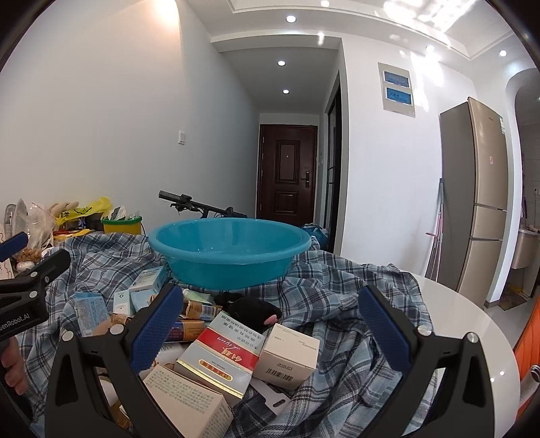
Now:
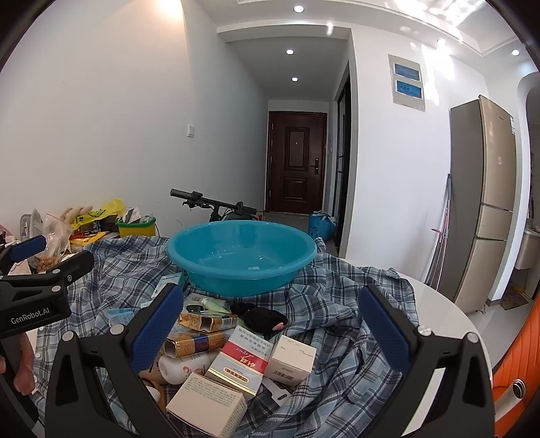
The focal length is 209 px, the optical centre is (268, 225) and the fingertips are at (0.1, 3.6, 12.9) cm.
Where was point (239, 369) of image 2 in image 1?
[220, 363]
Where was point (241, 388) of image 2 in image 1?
[222, 388]
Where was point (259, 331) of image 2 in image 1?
[248, 324]
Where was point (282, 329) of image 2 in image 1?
[276, 322]
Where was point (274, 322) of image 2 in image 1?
[266, 314]
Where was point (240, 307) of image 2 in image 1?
[225, 296]
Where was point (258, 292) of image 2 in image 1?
[247, 285]
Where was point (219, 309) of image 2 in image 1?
[201, 300]
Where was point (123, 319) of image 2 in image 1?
[90, 304]
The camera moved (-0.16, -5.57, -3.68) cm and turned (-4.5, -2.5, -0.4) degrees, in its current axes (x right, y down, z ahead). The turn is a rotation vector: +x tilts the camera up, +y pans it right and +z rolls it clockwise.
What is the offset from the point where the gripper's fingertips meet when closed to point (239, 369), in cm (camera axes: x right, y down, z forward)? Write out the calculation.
Match in image 1: (220, 363)
Lens distortion: too large to triangulate
Depth by eye ≈ 18.0 cm
Right of the camera ≈ -3.1 cm
Down from the camera ≈ 15.3 cm
Offset = (right, down, depth) - fingertips = (-3.1, 15.3, 18.0) - (0.1, 3.6, 12.9) = (-3.2, 11.7, 5.1) cm
Between the fingers? no
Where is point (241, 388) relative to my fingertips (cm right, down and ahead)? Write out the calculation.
Match in image 1: (222, 388)
Lens distortion: too large to triangulate
Depth by eye ≈ 15.9 cm
Right of the camera ≈ -2.7 cm
Down from the camera ≈ 16.3 cm
Offset = (right, down, depth) - fingertips = (-2.7, 16.3, 15.9) - (0.1, 3.6, 12.9) = (-2.8, 12.7, 3.0) cm
Between the fingers? no
